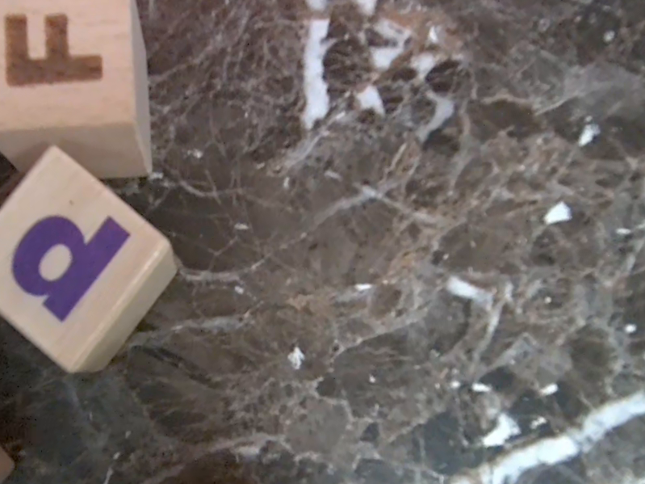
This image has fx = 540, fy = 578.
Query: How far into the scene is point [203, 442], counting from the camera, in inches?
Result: It's 4.6 in away.
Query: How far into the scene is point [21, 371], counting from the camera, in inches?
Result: It's 4.4 in away.
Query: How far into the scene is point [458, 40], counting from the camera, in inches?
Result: It's 5.9 in away.
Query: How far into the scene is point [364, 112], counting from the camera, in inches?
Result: It's 5.6 in away.
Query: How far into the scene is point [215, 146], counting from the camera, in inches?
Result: It's 5.2 in away.
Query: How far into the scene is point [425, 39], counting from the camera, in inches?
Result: It's 5.8 in away.
